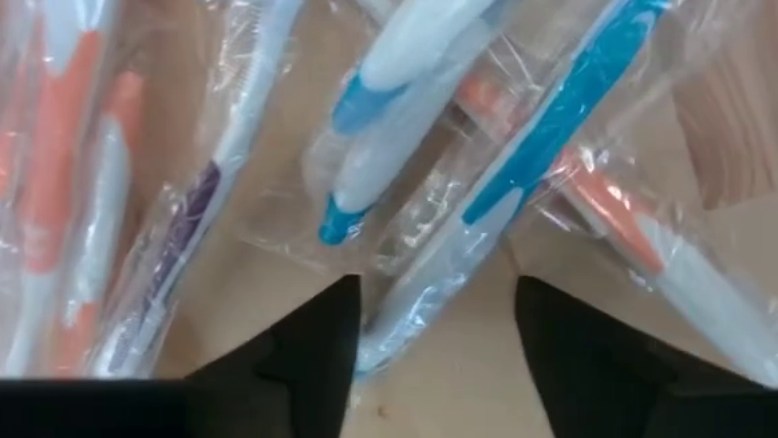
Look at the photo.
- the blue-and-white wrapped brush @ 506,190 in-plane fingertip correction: Right by 11 millimetres and up by 31 millimetres.
